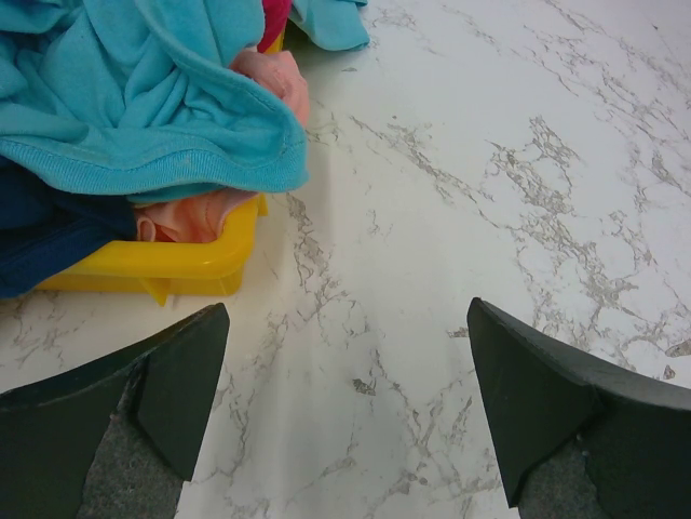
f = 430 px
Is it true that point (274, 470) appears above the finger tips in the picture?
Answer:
No.
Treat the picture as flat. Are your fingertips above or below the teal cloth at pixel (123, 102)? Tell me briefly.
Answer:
The fingertips appear below the teal cloth at pixel (123, 102) in the picture.
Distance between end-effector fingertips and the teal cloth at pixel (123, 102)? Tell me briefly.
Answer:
Something like 131 millimeters.
